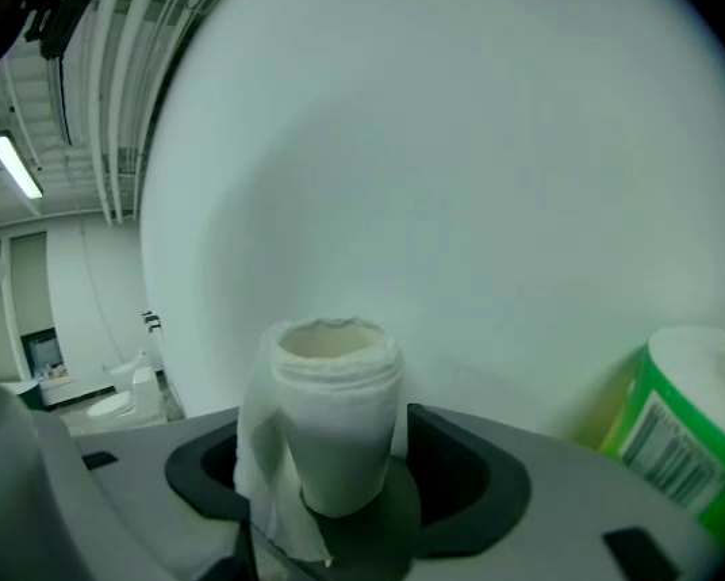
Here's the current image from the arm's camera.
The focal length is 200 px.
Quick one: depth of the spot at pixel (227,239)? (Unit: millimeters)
195
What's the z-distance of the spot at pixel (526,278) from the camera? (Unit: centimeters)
7.4
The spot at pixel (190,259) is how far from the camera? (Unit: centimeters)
28.6
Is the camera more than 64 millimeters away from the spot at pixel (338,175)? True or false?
True.
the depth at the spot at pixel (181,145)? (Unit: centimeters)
26.8
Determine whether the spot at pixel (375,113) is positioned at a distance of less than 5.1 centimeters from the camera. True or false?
False.
